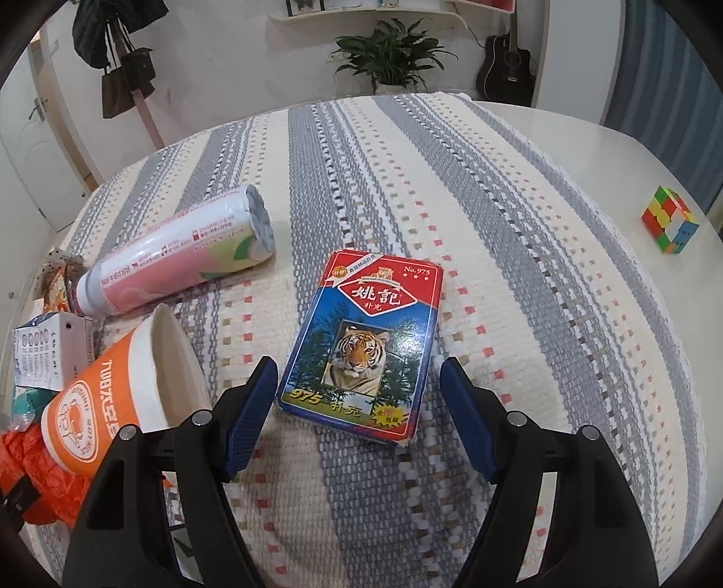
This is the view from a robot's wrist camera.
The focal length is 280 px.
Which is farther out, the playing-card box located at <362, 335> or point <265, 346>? point <265, 346>
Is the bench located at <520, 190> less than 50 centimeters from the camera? Yes
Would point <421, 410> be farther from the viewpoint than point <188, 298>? No
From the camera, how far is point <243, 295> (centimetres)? Estimated at 16.2 centimeters.
